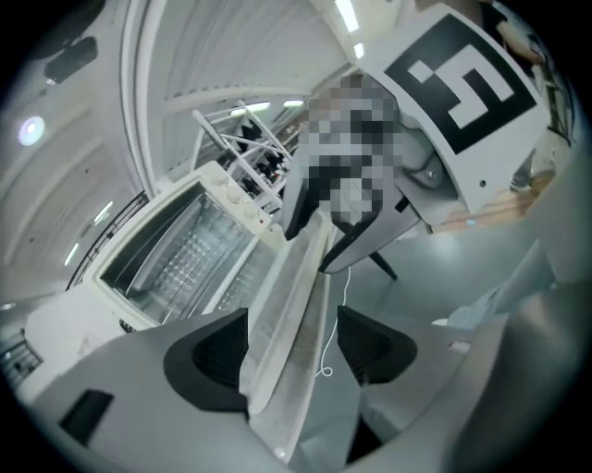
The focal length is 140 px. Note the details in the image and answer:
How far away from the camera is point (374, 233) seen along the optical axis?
0.107 meters

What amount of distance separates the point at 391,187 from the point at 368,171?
2.3 centimetres

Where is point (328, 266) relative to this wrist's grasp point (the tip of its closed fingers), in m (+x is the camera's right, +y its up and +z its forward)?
(0.025, 0.026, 0.022)

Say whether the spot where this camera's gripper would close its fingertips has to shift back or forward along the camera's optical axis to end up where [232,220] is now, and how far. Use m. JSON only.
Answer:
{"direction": "forward", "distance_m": 0.264}

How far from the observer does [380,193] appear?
0.101 metres

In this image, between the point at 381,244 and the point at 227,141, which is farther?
the point at 227,141

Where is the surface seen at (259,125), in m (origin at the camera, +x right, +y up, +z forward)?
(-0.371, 1.179, 1.194)

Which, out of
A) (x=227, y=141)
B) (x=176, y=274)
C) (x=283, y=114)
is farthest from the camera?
(x=283, y=114)

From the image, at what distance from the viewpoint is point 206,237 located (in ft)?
1.613

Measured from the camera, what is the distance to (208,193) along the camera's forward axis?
0.322 meters

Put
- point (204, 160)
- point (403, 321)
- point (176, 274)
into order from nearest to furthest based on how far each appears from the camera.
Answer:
point (176, 274) < point (403, 321) < point (204, 160)

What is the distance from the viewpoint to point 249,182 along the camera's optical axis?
2017 mm

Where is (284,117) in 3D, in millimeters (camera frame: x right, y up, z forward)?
(-399, 4508, 4245)

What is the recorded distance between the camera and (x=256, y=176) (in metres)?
1.076

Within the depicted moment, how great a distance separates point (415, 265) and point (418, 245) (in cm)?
15.9

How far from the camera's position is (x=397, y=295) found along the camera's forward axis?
0.639 m

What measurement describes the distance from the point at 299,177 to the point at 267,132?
1.561m

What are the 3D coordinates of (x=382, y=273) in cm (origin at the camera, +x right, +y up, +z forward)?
(55.5, -22.9, 78.9)

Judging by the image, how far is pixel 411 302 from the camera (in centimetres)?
55.9

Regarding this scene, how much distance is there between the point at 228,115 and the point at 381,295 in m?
1.904

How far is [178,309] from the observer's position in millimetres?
363

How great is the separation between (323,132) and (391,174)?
6.7 cm

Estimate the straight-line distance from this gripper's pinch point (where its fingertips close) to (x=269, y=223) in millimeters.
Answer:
340

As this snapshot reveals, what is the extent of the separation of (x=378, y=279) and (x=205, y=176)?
98.9 cm

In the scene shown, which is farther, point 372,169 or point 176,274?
point 176,274

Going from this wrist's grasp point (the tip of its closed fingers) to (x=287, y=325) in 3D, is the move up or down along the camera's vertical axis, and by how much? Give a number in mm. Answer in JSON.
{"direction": "down", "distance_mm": 39}

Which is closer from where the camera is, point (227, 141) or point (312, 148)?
point (312, 148)
